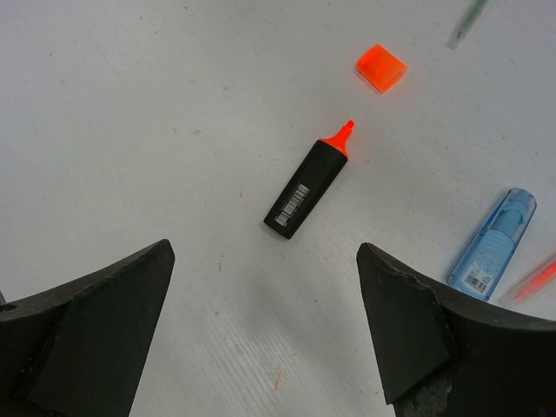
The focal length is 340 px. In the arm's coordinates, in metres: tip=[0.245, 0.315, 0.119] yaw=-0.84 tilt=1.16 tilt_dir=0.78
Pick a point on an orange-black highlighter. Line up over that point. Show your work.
Orange-black highlighter: at (325, 160)
Spot straight below the gripper: (286, 273)
Gap right in the image ≈ 0.030 m
Gap up in the image ≈ 0.078 m
Image right, in the arm's axes = (cos(yaw), sin(yaw)) = (cos(-0.84), sin(-0.84)) = (0.667, -0.745)
Image up, in the arm's axes = (-sin(yaw), cos(yaw)) = (0.745, 0.667)
Move = gap right × image right + gap up × image up = 0.030 × (0.667, -0.745) + 0.078 × (0.745, 0.667) = (0.078, 0.030) m
Goal = tip + move = (0.245, 0.315) + (0.078, 0.030) = (0.323, 0.345) m
Distance to move = √(0.078² + 0.030²) = 0.084 m
Already lined up (within 0.02 m)? 0.084 ≥ 0.02, so no
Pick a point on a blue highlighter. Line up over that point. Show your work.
Blue highlighter: at (475, 275)
Spot straight below the gripper: (286, 273)
Gap right in the image ≈ 0.123 m
Gap up in the image ≈ -0.005 m
Image right, in the arm's axes = (cos(yaw), sin(yaw)) = (cos(-0.84), sin(-0.84)) = (0.667, -0.745)
Image up, in the arm's axes = (-sin(yaw), cos(yaw)) = (0.745, 0.667)
Move = gap right × image right + gap up × image up = 0.123 × (0.667, -0.745) + (-0.005) × (0.745, 0.667) = (0.078, -0.095) m
Goal = tip + move = (0.245, 0.315) + (0.078, -0.095) = (0.323, 0.220) m
Distance to move = √(0.078² + (-0.095)²) = 0.123 m
Already lined up (within 0.02 m)? 0.123 ≥ 0.02, so no
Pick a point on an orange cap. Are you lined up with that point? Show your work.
Orange cap: at (380, 69)
Spot straight below the gripper: (286, 273)
Gap right in the image ≈ 0.075 m
Gap up in the image ≈ 0.153 m
Image right, in the arm's axes = (cos(yaw), sin(yaw)) = (cos(-0.84), sin(-0.84)) = (0.667, -0.745)
Image up, in the arm's axes = (-sin(yaw), cos(yaw)) = (0.745, 0.667)
Move = gap right × image right + gap up × image up = 0.075 × (0.667, -0.745) + 0.153 × (0.745, 0.667) = (0.164, 0.046) m
Goal = tip + move = (0.245, 0.315) + (0.164, 0.046) = (0.409, 0.361) m
Distance to move = √(0.164² + 0.046²) = 0.170 m
Lined up (within 0.02 m)? 0.170 ≥ 0.02, so no
